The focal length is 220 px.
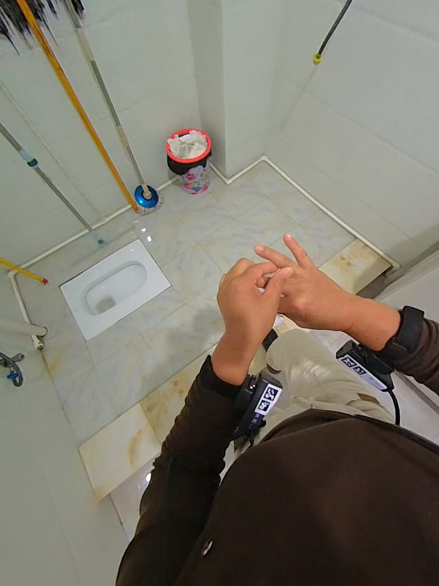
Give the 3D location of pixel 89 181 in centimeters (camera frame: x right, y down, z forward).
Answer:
(-78.9, -67.3, 131.3)

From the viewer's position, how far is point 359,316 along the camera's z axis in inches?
10.75

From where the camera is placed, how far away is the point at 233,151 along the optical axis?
4.702 ft

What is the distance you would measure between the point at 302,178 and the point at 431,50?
733mm

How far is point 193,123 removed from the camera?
4.655 feet

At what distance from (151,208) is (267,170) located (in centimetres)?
86.6

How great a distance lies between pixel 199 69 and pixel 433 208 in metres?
1.39

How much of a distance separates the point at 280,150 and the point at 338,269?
0.88 meters

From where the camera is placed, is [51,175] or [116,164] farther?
[116,164]

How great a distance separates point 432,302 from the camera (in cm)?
75.1

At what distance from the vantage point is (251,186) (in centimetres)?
153.8

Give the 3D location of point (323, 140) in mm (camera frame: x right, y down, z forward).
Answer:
(598, -877, 1244)

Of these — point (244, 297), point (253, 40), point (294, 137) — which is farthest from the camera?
point (294, 137)

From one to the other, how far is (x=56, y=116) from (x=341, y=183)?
5.022ft

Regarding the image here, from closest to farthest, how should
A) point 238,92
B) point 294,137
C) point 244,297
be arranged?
point 244,297, point 238,92, point 294,137

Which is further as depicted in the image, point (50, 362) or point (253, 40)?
point (50, 362)

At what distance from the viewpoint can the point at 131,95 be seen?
1080mm

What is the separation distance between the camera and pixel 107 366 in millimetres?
1199

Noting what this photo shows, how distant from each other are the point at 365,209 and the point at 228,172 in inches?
35.55

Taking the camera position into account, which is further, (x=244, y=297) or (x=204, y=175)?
(x=204, y=175)

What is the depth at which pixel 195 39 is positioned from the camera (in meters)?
1.08

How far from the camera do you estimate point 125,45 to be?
3.149 feet

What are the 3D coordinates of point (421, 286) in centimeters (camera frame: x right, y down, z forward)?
(73.9, -2.3, 79.2)
